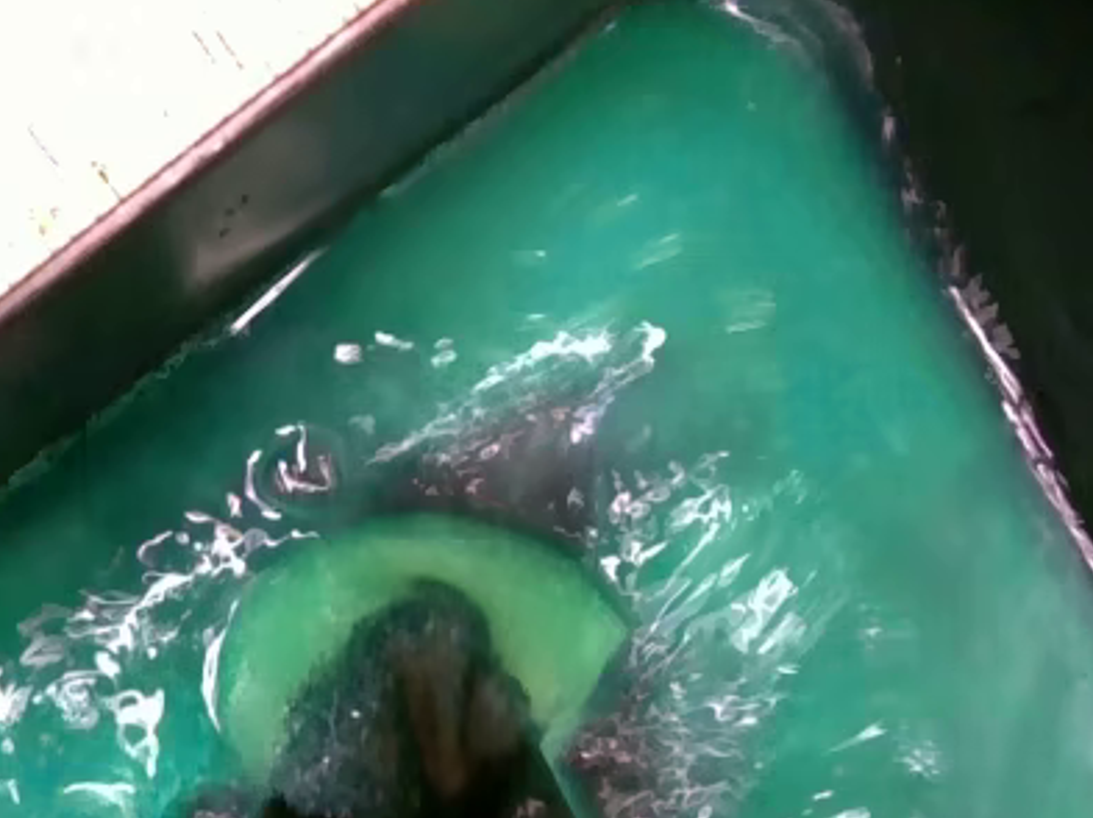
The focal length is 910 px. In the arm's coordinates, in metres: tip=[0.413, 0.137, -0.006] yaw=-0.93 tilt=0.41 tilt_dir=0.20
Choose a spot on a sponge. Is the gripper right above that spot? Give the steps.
Sponge: at (543, 613)
Spot straight below the gripper: (413, 739)
Offset right in the picture ~ 0.014 m
Offset up in the picture ~ 0.013 m
Picture right, in the arm's axes = (cos(yaw), sin(yaw)) = (cos(-0.93), sin(-0.93)) = (0.598, -0.802)
Picture up, in the arm's axes = (-sin(yaw), cos(yaw)) = (0.802, 0.598)
Move = offset right * picture right + offset up * picture up = 0.014 * (0.598, -0.802) + 0.013 * (0.802, 0.598) = (0.019, -0.003) m
Goal = tip + move = (0.413, 0.137) + (0.019, -0.003) = (0.432, 0.134) m
Length of the move = sqrt(0.019**2 + (-0.003)**2) = 0.019 m
Lined up (within 0.02 m)? 0.019 < 0.02, so yes
